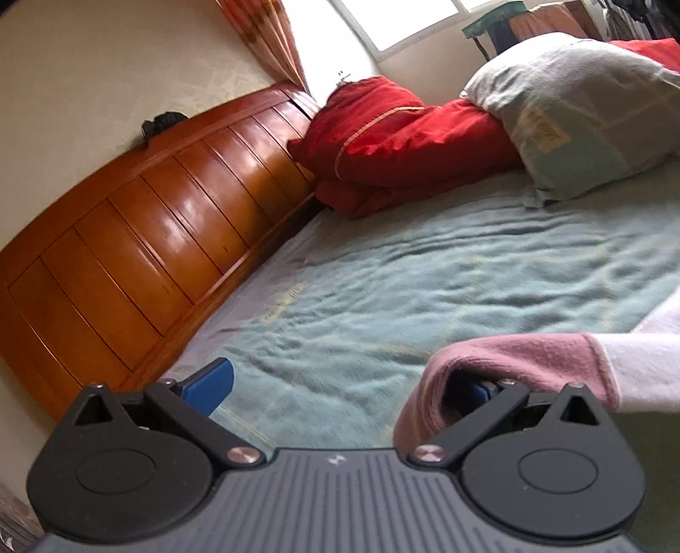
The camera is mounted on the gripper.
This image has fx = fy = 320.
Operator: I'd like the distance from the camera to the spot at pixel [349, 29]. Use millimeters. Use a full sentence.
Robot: The spot at pixel [349, 29] is at a depth of 1832 millimeters.
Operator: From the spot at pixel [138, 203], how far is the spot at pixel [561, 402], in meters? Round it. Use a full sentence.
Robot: The estimated distance from the spot at pixel [561, 402] to the spot at pixel [138, 203] is 0.93 meters.
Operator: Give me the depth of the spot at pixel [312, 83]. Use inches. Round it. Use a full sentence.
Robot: The camera is separated from the spot at pixel [312, 83] by 52 inches.
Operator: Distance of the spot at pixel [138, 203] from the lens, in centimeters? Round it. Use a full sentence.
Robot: Measured from the camera, the spot at pixel [138, 203] is 72 centimeters away.
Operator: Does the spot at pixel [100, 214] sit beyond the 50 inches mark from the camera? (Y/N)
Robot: N.
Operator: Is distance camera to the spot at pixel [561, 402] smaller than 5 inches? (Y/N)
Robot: Y.
